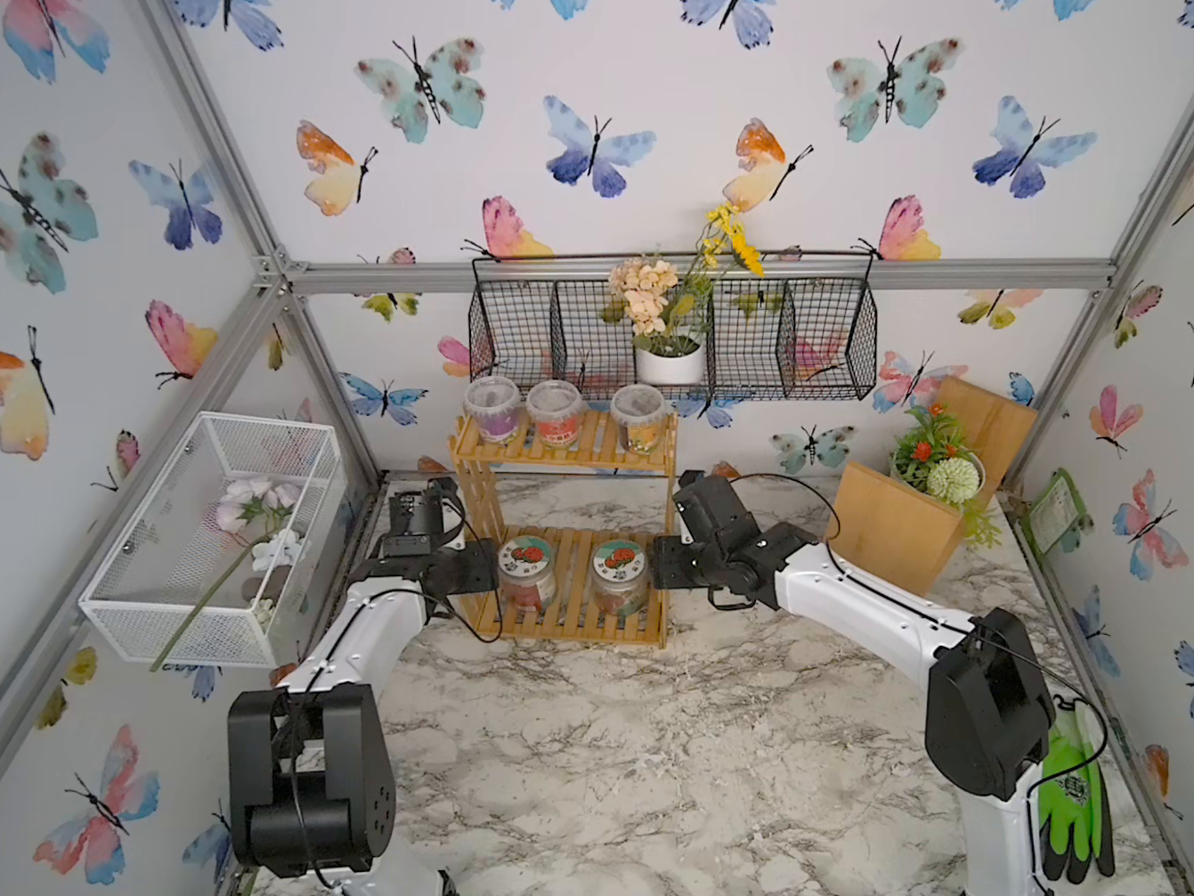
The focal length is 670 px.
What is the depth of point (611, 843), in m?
0.832
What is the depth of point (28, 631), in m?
0.566
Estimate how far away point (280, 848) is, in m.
0.460
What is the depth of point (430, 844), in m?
0.834
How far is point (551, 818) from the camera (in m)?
0.854
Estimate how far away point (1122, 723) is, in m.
0.978
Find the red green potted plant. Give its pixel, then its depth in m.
(933, 460), 0.938 m
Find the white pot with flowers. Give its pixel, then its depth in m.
(663, 302), 0.837 m
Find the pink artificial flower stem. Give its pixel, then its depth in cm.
(248, 508), 75.4 cm
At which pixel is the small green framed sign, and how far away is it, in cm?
(1060, 507), 112.1 cm
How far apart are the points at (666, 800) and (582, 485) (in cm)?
58.6
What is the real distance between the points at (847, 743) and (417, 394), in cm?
87.8
